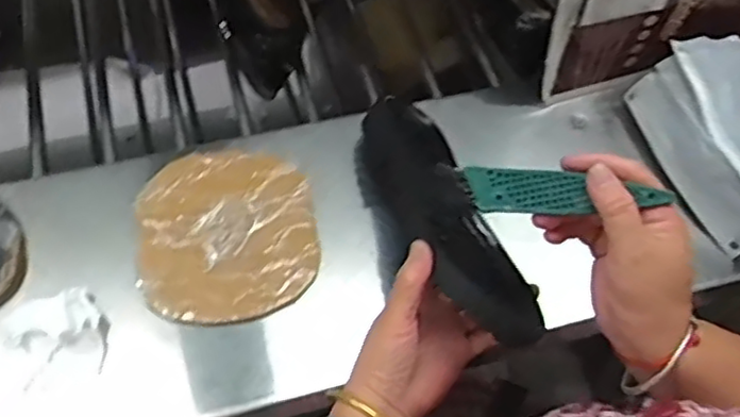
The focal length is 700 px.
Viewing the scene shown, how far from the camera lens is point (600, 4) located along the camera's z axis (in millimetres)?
590

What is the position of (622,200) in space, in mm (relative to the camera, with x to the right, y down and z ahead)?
(151, -5, 423)

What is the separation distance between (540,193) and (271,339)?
0.583 metres

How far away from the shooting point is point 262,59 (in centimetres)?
69.5

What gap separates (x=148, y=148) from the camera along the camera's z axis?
0.939 meters

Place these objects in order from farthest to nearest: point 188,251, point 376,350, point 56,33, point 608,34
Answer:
point 56,33 → point 608,34 → point 188,251 → point 376,350

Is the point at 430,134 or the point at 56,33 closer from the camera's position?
the point at 430,134

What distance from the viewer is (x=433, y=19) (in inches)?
50.76

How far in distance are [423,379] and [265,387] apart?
1.629 feet

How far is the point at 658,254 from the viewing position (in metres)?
0.421

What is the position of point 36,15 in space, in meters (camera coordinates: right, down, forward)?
(-0.567, -0.328, 1.199)

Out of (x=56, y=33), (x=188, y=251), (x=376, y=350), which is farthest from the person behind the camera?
(x=56, y=33)

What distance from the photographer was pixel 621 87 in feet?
2.229

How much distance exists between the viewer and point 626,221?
16.51 inches

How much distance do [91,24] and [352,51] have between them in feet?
1.331

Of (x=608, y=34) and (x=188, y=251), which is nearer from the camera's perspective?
(x=188, y=251)

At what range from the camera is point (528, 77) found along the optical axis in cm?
75.1

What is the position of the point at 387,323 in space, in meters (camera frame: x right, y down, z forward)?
(0.012, 0.078, 0.476)

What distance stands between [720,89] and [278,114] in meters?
0.586

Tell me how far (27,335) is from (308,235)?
0.726ft

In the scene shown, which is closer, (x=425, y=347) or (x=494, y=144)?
(x=425, y=347)

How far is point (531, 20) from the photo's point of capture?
2.327ft

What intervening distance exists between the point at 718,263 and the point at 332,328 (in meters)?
0.499
